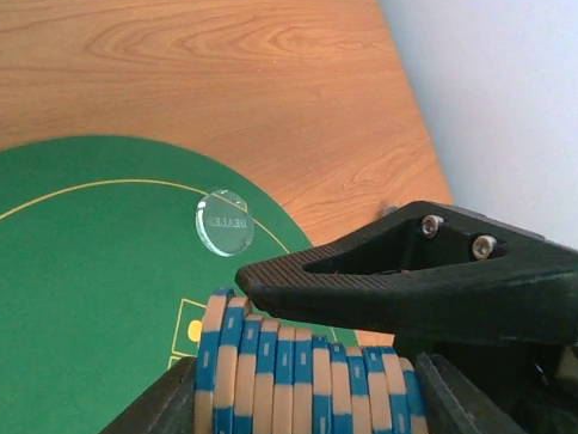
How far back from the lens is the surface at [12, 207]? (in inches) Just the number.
11.9
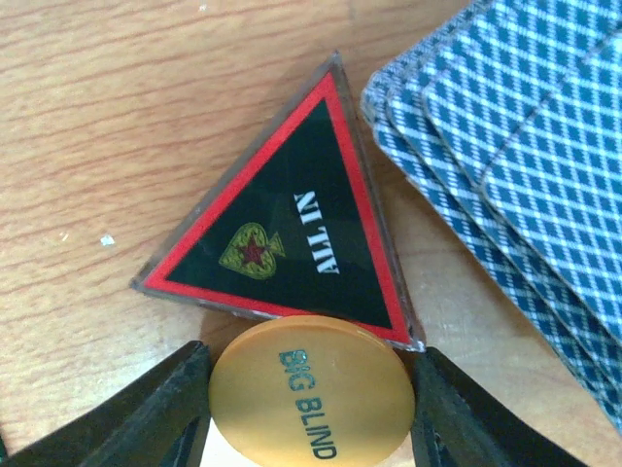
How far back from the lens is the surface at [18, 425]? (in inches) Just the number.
4.0
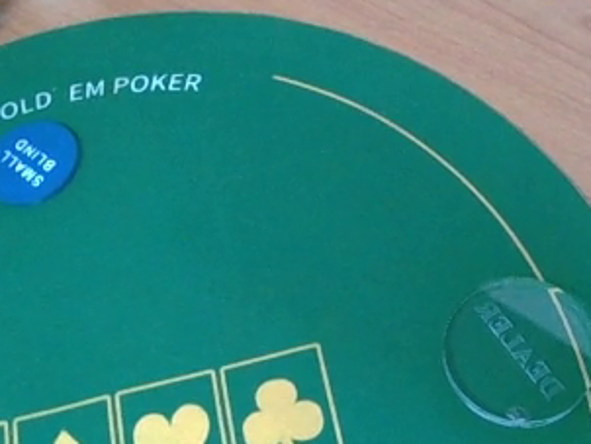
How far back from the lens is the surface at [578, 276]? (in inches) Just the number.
12.5
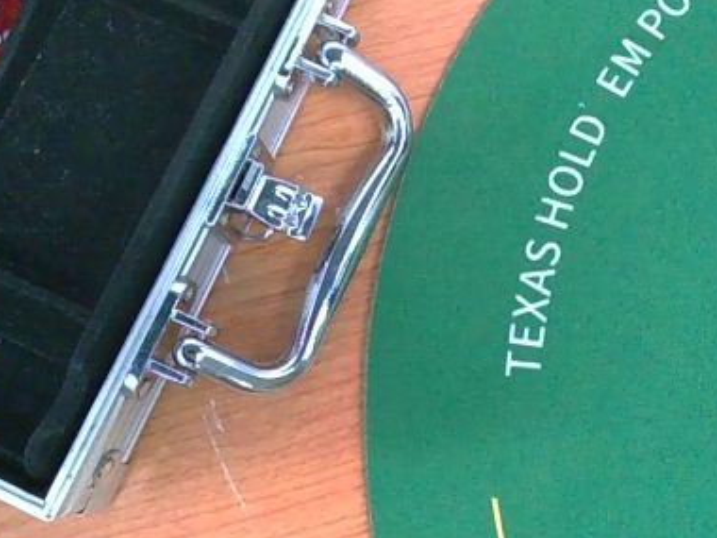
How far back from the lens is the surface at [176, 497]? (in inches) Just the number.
8.8
